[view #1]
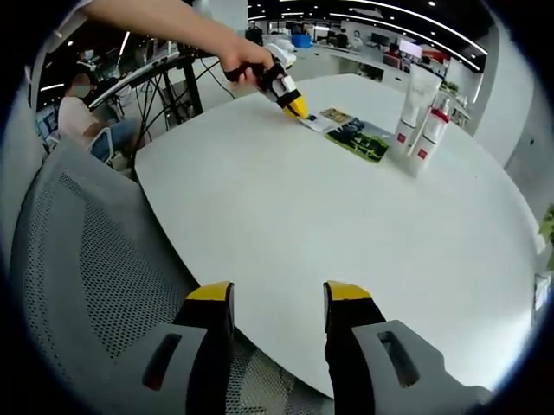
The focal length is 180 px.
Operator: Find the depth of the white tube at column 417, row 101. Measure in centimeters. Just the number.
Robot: 20.3
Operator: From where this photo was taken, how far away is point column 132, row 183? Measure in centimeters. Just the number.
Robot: 24.8
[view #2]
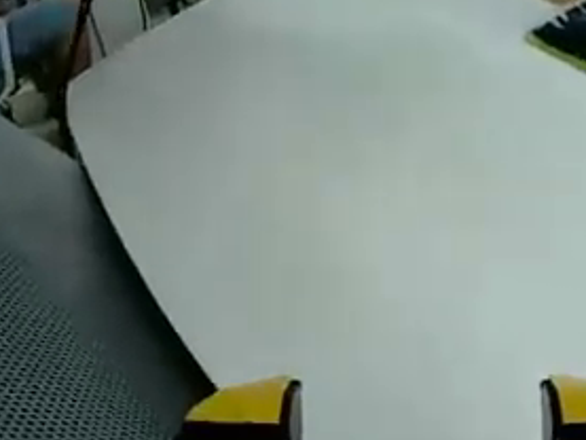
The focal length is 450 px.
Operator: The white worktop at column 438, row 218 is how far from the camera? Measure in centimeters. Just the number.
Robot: 21.8
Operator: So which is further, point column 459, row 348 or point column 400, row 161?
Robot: point column 400, row 161
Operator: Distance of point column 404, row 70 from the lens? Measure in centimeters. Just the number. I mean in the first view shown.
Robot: 230.6
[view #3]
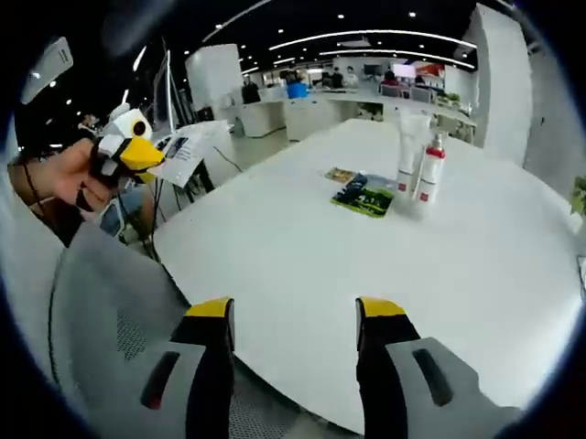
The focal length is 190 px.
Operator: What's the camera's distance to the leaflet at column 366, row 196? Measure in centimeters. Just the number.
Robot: 38.6
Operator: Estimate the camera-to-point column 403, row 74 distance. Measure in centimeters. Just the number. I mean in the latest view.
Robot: 299.5
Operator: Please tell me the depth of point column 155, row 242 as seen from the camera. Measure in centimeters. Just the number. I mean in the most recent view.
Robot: 36.0
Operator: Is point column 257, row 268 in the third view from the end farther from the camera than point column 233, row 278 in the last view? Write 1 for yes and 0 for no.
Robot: 0
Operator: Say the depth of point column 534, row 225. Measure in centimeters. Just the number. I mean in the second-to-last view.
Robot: 20.1
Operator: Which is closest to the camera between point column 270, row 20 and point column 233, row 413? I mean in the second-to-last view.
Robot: point column 233, row 413
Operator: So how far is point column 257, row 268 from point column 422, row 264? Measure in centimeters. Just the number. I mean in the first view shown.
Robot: 20.5
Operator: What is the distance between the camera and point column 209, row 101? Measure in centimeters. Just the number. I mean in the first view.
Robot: 165.9
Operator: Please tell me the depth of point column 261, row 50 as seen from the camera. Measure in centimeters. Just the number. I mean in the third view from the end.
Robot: 24.5
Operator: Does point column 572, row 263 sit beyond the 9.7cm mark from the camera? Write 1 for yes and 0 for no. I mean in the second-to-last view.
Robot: 1
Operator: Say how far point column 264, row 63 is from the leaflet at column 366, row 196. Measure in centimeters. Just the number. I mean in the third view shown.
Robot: 592.9
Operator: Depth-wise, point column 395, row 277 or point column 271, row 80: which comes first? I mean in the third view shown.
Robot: point column 395, row 277
